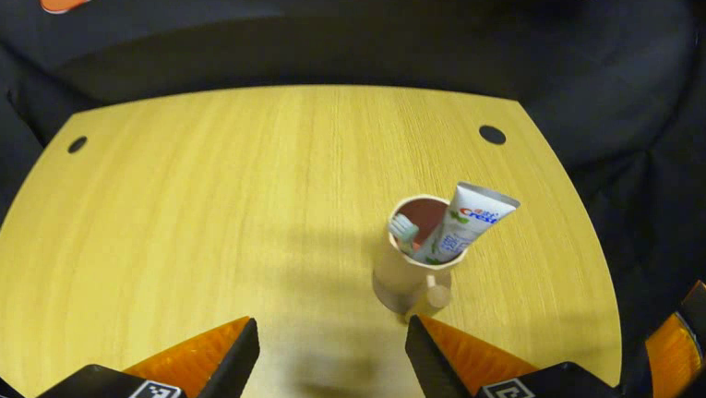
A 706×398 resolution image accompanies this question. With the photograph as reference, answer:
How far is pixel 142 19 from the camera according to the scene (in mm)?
274

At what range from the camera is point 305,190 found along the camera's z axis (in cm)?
34.1

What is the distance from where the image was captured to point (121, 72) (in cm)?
34.9

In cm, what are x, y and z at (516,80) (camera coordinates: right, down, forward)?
(29.0, -23.7, 42.5)

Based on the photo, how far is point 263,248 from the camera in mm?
289

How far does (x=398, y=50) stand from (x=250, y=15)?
0.732ft

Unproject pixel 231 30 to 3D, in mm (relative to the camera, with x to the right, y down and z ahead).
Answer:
(-170, -278, 333)

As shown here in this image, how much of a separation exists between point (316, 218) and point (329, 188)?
0.159 feet

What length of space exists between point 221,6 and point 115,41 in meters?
0.199

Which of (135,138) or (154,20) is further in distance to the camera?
(135,138)

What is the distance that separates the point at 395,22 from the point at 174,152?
0.380 meters

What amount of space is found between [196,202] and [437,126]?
35.5cm

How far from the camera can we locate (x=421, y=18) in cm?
33.9

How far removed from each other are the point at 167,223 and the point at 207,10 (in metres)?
0.332

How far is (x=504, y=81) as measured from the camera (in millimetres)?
431

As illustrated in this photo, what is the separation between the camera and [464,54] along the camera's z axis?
1.273 ft

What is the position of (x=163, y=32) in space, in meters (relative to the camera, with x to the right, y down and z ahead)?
(-0.276, -0.287, 0.306)

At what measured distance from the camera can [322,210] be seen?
324 millimetres

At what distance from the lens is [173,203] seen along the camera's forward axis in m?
0.315
